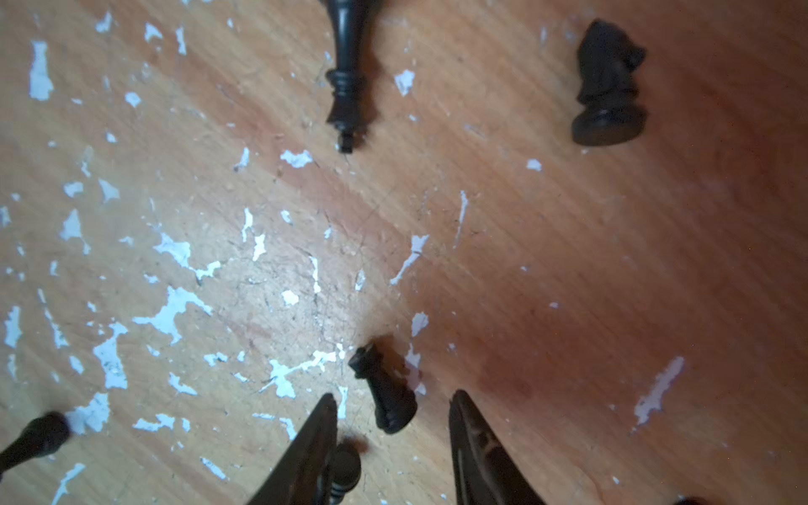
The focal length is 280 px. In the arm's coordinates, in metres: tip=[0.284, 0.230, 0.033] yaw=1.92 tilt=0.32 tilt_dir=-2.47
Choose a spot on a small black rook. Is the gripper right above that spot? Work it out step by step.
Small black rook: at (385, 394)
Spot straight below the gripper: (399, 389)
Gap right in the image ≈ -0.005 m
Gap up in the image ≈ -0.001 m
Image right, in the arm's axes = (cos(yaw), sin(yaw)) = (cos(1.92), sin(1.92)) = (-0.342, 0.940)
Image up, in the arm's axes = (-sin(yaw), cos(yaw)) = (-0.940, -0.342)
Move = gap right · image right + gap up · image up = -0.005 · (-0.342, 0.940) + (-0.001) · (-0.940, -0.342) = (0.003, -0.004) m
New position = tip + move = (0.284, 0.230) + (0.003, -0.004) = (0.287, 0.226) m
Length of the move = √(0.003² + (-0.004)²) = 0.005 m
Lined up (within 0.02 m)? 0.005 < 0.02, so yes
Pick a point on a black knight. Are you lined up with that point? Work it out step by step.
Black knight: at (609, 88)
Spot straight below the gripper: (399, 389)
Gap right in the image ≈ 0.060 m
Gap up in the image ≈ 0.094 m
Image right, in the arm's axes = (cos(yaw), sin(yaw)) = (cos(1.92), sin(1.92)) = (-0.342, 0.940)
Image up, in the arm's axes = (-sin(yaw), cos(yaw)) = (-0.940, -0.342)
Move = gap right · image right + gap up · image up = 0.060 · (-0.342, 0.940) + 0.094 · (-0.940, -0.342) = (-0.109, 0.024) m
New position = tip + move = (0.284, 0.230) + (-0.109, 0.024) = (0.175, 0.254) m
Length of the move = √((-0.109)² + 0.024²) = 0.112 m
Lined up (within 0.02 m)? 0.112 ≥ 0.02, so no
